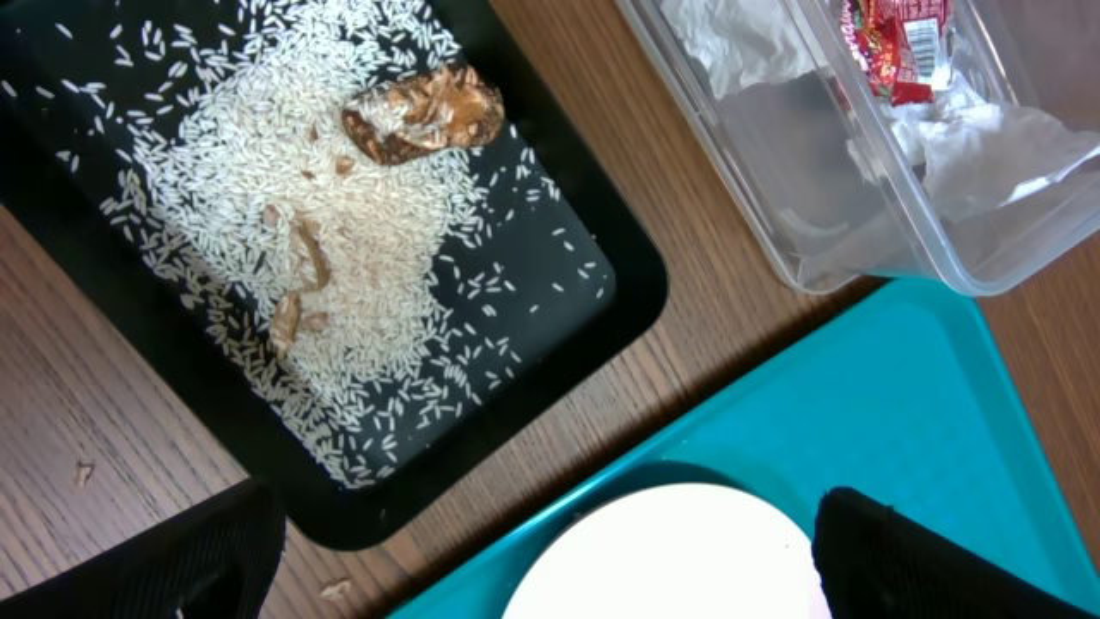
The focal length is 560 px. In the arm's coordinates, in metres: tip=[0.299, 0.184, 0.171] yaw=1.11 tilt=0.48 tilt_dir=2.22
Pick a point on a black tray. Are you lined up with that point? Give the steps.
Black tray: at (349, 518)
Going straight down, the gripper lands at: (466, 370)
Error right in the picture ≈ -0.051 m
Error up in the picture ≈ -0.062 m
Picture right, in the arm's axes = (cos(yaw), sin(yaw)) = (cos(1.11), sin(1.11)) = (0.445, 0.896)
Picture up, in the arm's axes = (-sin(yaw), cos(yaw)) = (-0.896, 0.445)
Move = error right × picture right + error up × picture up = -0.051 × (0.445, 0.896) + (-0.062) × (-0.896, 0.445) = (0.033, -0.073) m
Target = tip + move = (0.299, 0.184) + (0.033, -0.073) = (0.332, 0.111) m
Distance to move = √(0.033² + (-0.073)²) = 0.080 m
Lined up (within 0.02 m)? 0.080 ≥ 0.02, so no
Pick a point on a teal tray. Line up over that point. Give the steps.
Teal tray: at (880, 411)
Going straight down, the gripper lands at: (466, 370)
Error right in the picture ≈ 0.235 m
Error up in the picture ≈ -0.028 m
Picture right, in the arm's axes = (cos(yaw), sin(yaw)) = (cos(1.11), sin(1.11)) = (0.445, 0.896)
Picture up, in the arm's axes = (-sin(yaw), cos(yaw)) = (-0.896, 0.445)
Move = error right × picture right + error up × picture up = 0.235 × (0.445, 0.896) + (-0.028) × (-0.896, 0.445) = (0.130, 0.198) m
Target = tip + move = (0.299, 0.184) + (0.130, 0.198) = (0.429, 0.382) m
Distance to move = √(0.130² + 0.198²) = 0.237 m
Lined up before moving (within 0.02 m)? 0.237 ≥ 0.02, so no
